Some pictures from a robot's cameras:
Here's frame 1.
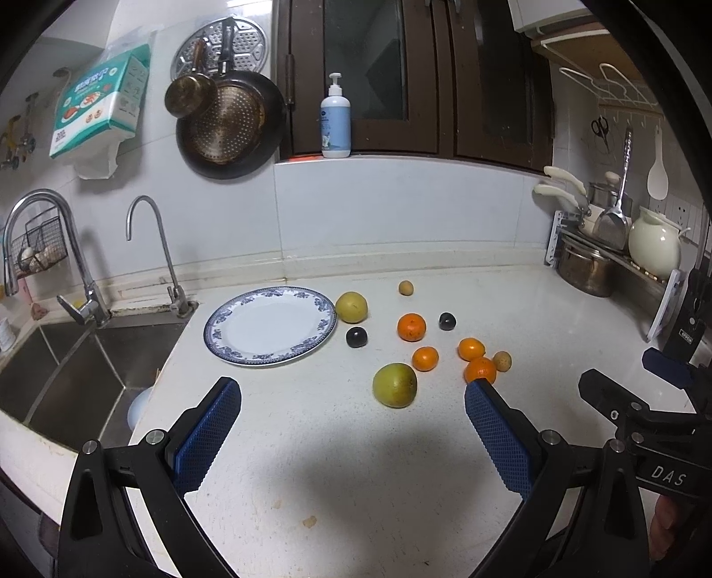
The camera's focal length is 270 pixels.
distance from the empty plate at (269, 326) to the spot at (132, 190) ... 46.1 centimetres
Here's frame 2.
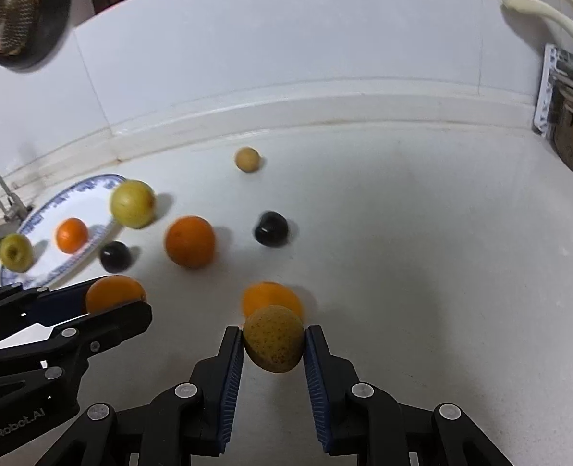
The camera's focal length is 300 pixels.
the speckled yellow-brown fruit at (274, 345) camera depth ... 10.3 centimetres
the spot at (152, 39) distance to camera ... 30.9 centimetres
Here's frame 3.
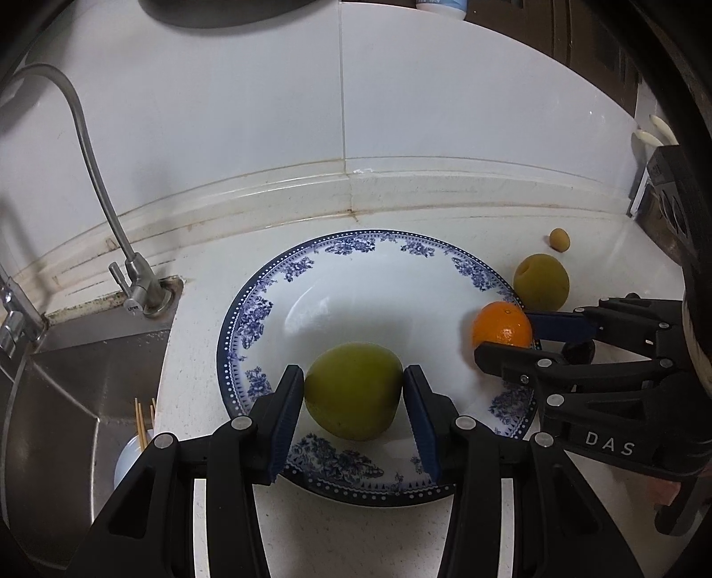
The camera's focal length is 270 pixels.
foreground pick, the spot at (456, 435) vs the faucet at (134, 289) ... The spot at (456, 435)
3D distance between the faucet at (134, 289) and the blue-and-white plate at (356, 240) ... 20.8 centimetres
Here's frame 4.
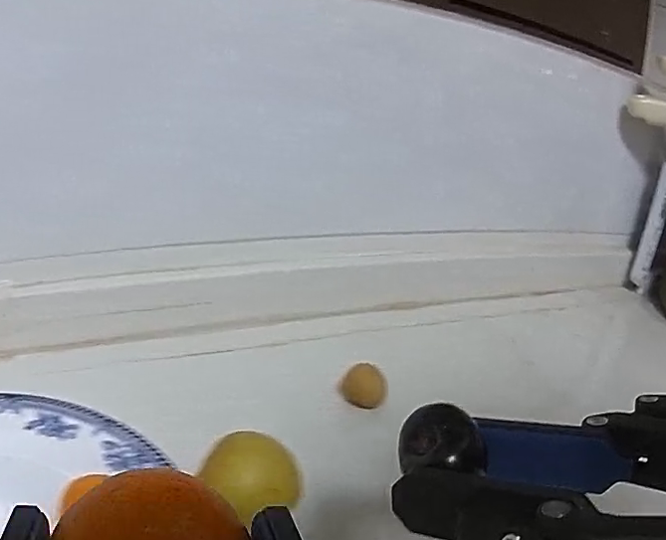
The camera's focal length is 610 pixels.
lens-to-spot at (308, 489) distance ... 30.7 centimetres
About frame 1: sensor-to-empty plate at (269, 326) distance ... 42.2 centimetres
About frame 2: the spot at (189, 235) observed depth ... 20.9 centimetres
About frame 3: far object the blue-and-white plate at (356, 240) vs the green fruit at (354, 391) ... The blue-and-white plate
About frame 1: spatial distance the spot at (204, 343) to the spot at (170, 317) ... 17.9 centimetres
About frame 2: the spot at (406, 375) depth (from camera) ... 14.4 centimetres
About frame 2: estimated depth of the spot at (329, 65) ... 35.0 centimetres
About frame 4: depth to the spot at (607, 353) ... 53.8 centimetres
